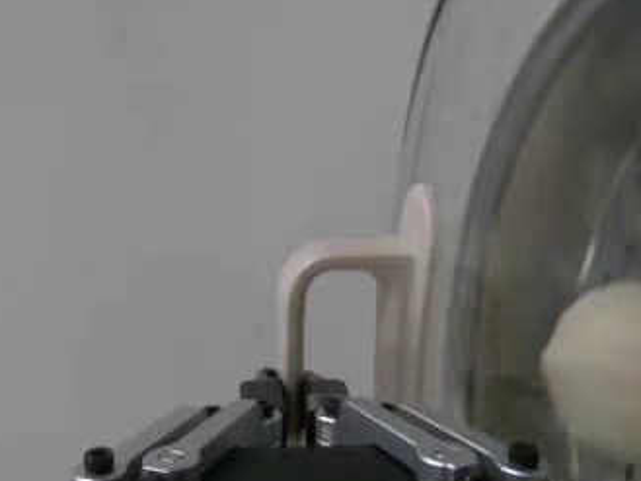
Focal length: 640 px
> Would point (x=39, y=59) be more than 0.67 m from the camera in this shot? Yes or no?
no
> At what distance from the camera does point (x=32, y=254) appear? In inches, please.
19.5
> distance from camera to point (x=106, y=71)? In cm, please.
49.1
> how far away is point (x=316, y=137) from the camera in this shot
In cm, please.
51.7
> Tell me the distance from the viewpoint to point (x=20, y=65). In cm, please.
48.5
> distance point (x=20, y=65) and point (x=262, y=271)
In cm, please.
25.3
